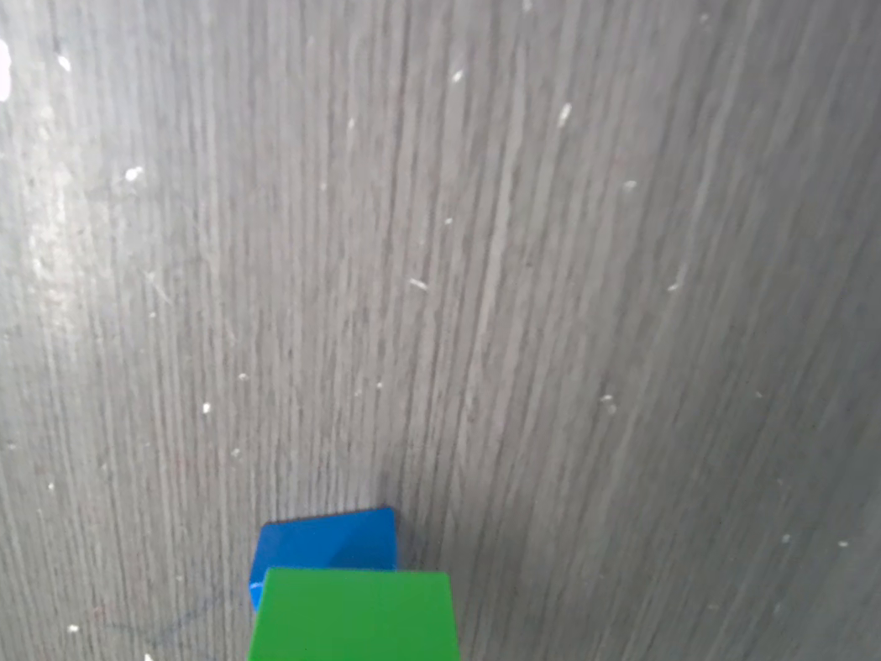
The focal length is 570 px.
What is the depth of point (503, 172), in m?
0.103
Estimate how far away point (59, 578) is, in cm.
14.3
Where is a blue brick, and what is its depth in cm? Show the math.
Location: (349, 541)
Edge pixels: (251, 568), (395, 529)
Size in the image = √((395 - 251)² + (568 - 529)²) = 149 px
Real size ≈ 3.3 cm
Distance = focal length · real size / size in the image = 570 · 3.3 / 149 = 12.6 cm
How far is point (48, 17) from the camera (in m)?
0.093
